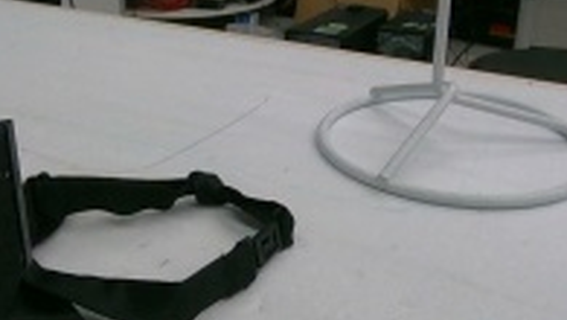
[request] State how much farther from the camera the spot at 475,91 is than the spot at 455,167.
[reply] 0.082 m.
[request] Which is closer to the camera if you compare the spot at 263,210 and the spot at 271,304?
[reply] The spot at 271,304.
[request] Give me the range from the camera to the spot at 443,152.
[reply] 0.320 m.
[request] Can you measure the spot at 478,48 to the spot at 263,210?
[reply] 2.843 m.
